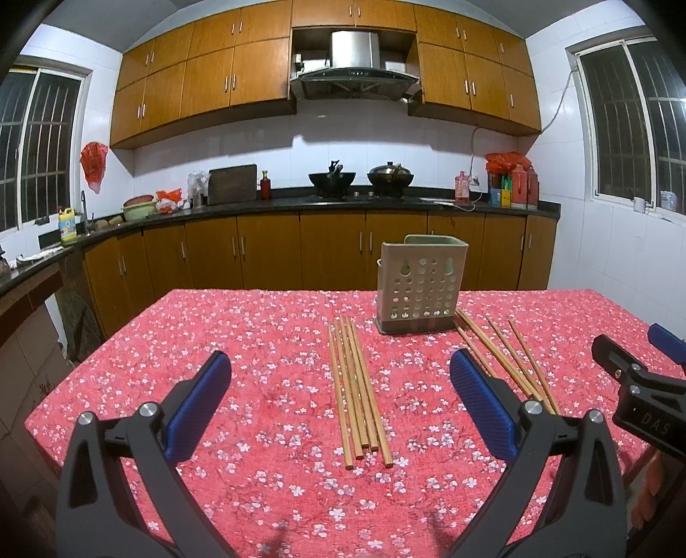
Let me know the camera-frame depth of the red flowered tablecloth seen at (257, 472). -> Maybe 175 millimetres.
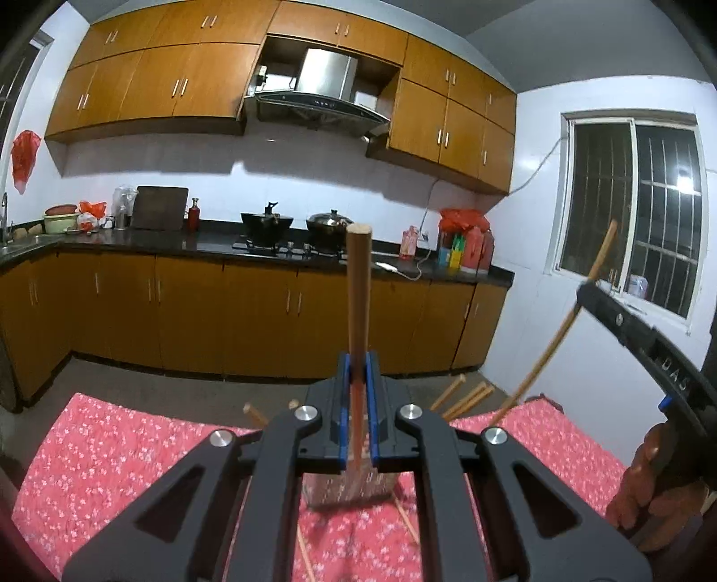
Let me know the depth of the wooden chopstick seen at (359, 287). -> Maybe 88 millimetres.
